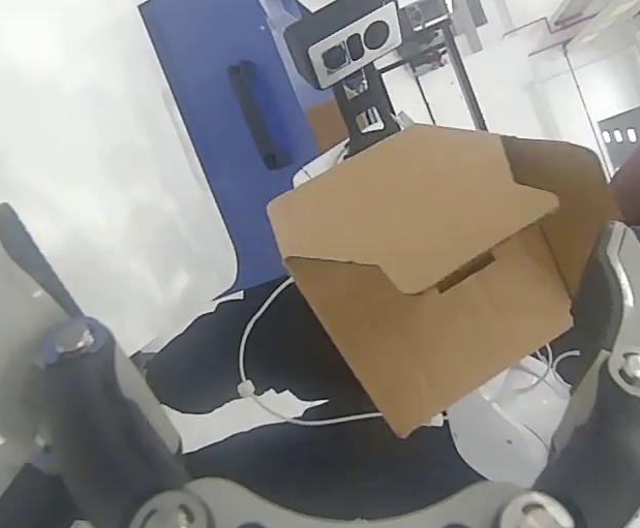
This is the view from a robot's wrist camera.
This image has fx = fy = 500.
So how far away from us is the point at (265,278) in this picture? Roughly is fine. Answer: Its depth is about 67 centimeters.
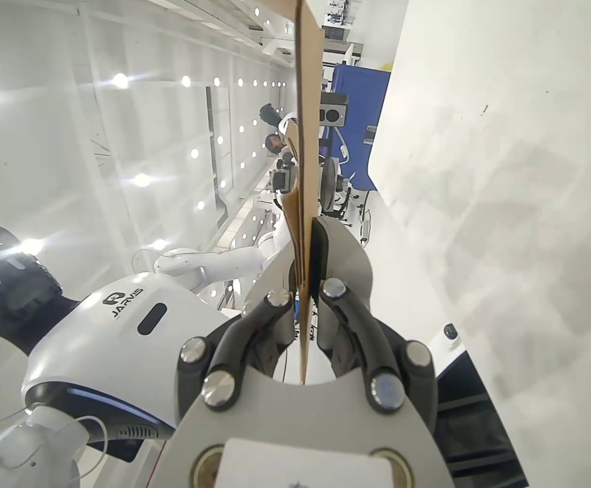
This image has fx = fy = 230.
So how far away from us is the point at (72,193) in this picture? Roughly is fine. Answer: Its depth is about 312 centimeters.
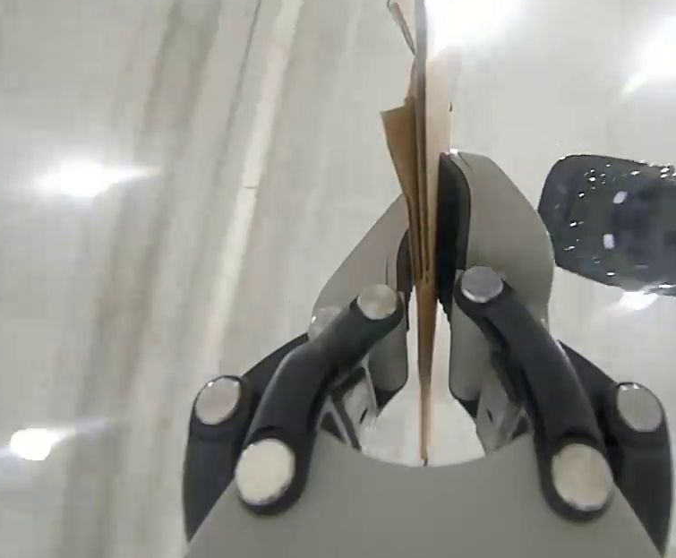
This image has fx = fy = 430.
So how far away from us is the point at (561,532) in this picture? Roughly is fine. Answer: Its depth is about 6 centimeters.
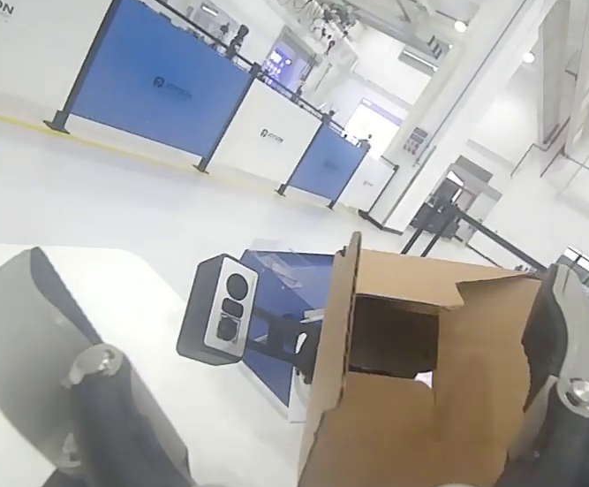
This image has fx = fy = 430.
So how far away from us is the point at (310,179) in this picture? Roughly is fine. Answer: Its depth is about 556 centimeters.
